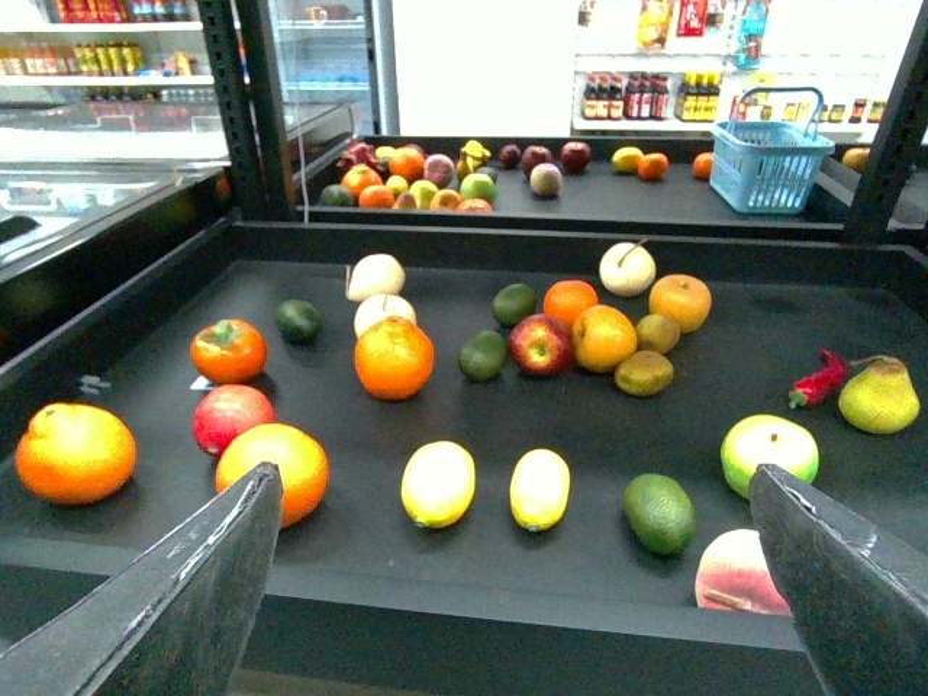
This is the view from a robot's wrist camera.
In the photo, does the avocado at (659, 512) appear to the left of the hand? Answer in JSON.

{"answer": false}

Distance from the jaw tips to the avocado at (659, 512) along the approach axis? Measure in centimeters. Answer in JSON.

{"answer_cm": 29}

